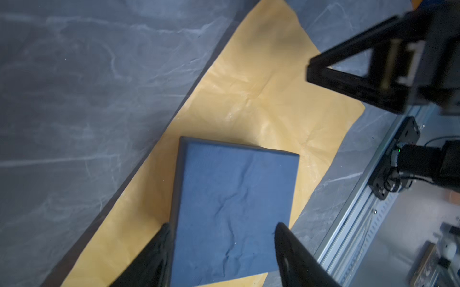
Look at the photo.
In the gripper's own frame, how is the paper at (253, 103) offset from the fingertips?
right by 4.6 centimeters, up by 2.7 centimeters, forward by 17.8 centimeters
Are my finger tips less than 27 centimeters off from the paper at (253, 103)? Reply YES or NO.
YES
